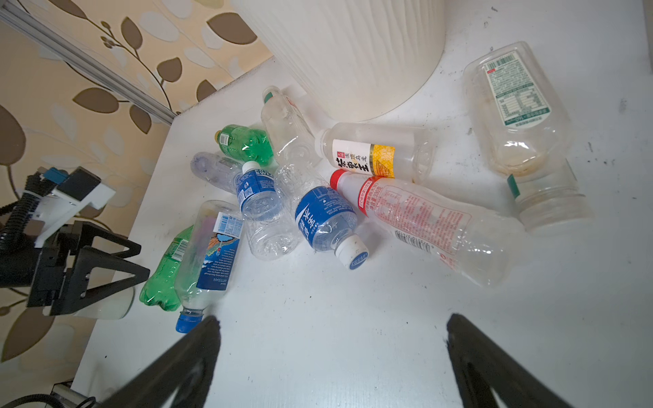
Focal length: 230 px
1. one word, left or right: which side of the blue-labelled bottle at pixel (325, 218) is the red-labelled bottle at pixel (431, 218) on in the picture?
right
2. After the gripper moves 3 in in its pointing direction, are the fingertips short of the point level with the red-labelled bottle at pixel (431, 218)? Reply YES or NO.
YES
